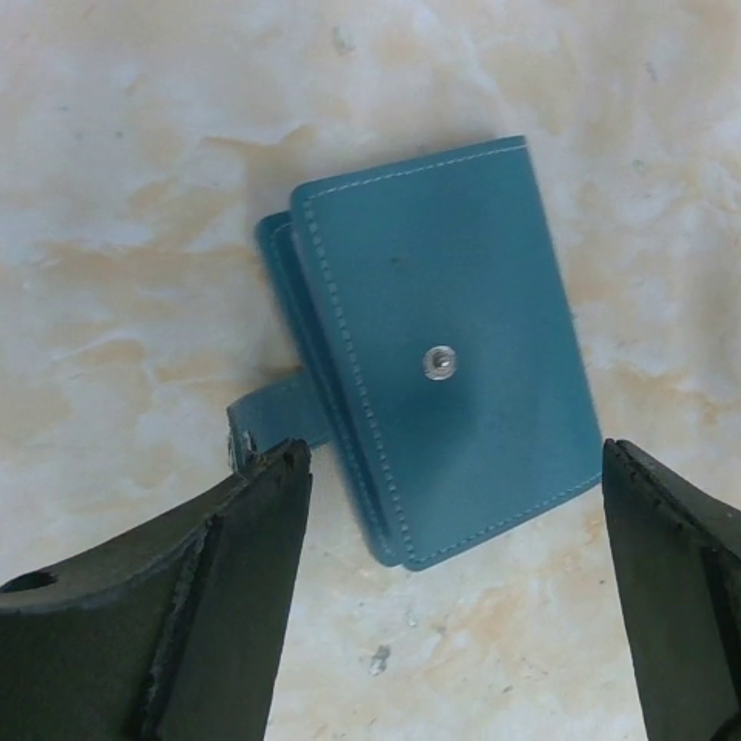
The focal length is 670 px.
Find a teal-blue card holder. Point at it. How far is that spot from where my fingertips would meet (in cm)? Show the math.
Where the fingertips would meet: pixel (453, 457), depth ≈ 14.9 cm
Teal-blue card holder: pixel (440, 385), depth ≈ 17.7 cm
Forward = object depth - fingertip depth = 17.7 - 14.9 = 2.8 cm
Right of the fingertips ≈ -0.3 cm
Down from the fingertips ≈ -1.5 cm
Distance = √(forward² + right² + down²) = √(2.8² + (-0.3)² + (-1.5)²) = 3.2 cm
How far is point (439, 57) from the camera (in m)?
0.19
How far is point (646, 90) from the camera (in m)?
0.22
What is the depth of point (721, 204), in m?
0.24
